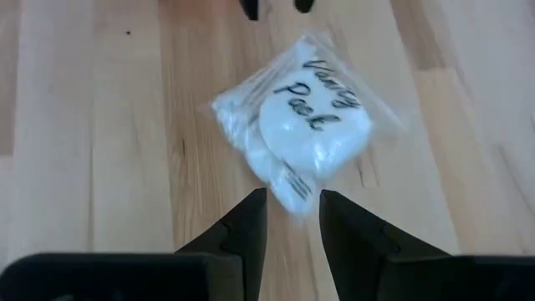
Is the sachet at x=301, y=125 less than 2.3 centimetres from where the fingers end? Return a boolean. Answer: False
